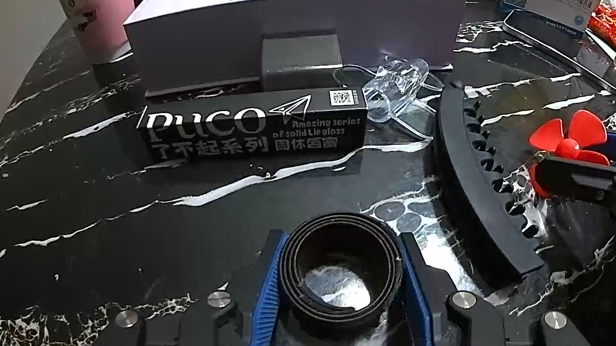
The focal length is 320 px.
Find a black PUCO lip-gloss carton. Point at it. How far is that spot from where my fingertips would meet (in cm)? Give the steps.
Where the fingertips would meet: pixel (337, 239), depth ≈ 13.1 cm
Black PUCO lip-gloss carton: pixel (320, 119), depth ≈ 14.9 cm
Ahead = object depth - fingertip depth = 14.9 - 13.1 = 1.8 cm
Right of the fingertips ≈ -0.8 cm
Down from the fingertips ≈ -5.3 cm
Total distance = √(ahead² + right² + down²) = √(1.8² + (-0.8)² + (-5.3)²) = 5.7 cm
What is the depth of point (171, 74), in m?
0.186
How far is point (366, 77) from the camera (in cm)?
20.5
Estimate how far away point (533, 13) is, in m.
0.298
